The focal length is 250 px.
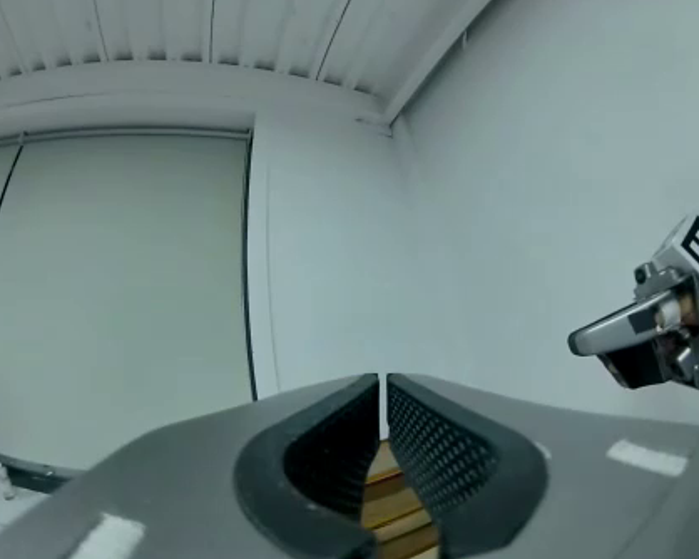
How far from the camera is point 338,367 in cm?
124.1

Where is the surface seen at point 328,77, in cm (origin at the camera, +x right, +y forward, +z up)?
(-19.6, 149.5, 142.1)

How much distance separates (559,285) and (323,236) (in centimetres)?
114.8

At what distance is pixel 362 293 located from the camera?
137.4cm

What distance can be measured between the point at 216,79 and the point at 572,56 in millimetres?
1944

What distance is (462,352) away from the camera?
1268 millimetres

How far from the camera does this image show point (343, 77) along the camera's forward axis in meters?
1.500

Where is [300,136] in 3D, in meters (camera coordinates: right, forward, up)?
(-0.333, 1.455, 0.890)

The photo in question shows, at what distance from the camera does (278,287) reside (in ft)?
4.043

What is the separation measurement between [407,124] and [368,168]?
0.460 metres

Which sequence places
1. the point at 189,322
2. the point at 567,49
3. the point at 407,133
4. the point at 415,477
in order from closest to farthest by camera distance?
the point at 415,477
the point at 567,49
the point at 189,322
the point at 407,133

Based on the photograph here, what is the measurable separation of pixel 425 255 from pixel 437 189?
0.407 meters

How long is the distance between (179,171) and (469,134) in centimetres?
168.7

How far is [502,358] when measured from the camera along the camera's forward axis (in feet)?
3.388

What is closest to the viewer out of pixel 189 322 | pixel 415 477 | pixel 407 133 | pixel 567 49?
pixel 415 477

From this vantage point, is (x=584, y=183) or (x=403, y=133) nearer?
(x=584, y=183)

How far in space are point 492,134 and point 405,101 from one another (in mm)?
791

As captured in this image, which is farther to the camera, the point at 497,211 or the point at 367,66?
the point at 367,66

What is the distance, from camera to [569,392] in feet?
2.396

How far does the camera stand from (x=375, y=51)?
1.281 m

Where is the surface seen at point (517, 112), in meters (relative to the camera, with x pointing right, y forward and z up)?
(0.734, 0.833, 0.749)

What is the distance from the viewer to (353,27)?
1120 millimetres

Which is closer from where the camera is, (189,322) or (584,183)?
(584,183)
